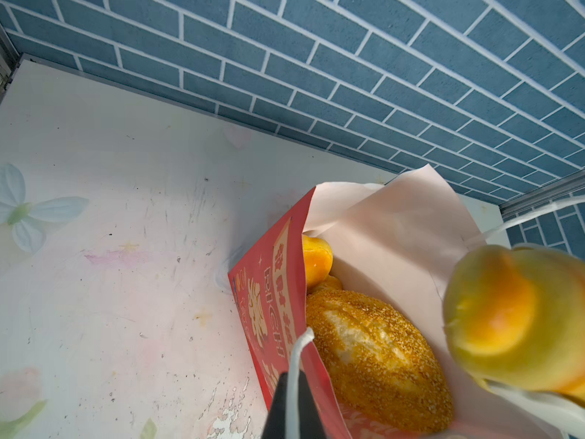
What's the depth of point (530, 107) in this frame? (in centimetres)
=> 47.3 cm.
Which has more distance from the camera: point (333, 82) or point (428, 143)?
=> Point (428, 143).
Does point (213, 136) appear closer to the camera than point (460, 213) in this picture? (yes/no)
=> No.
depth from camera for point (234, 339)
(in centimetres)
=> 34.3 cm.
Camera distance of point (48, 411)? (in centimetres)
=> 24.8 cm.
